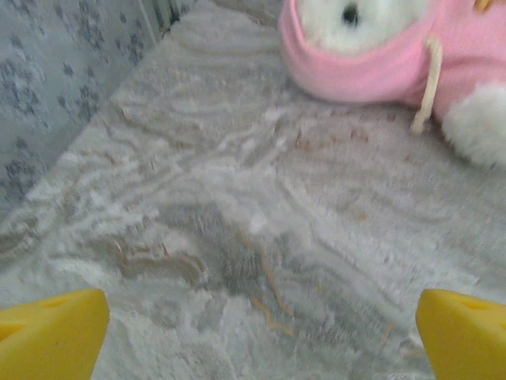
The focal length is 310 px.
The end-effector-frame vertical offset from the gripper line to the plush doll at pixel (379, 47) comes out to 2.7 in up.
For alignment with the plush doll at pixel (379, 47), the direction of travel is right.
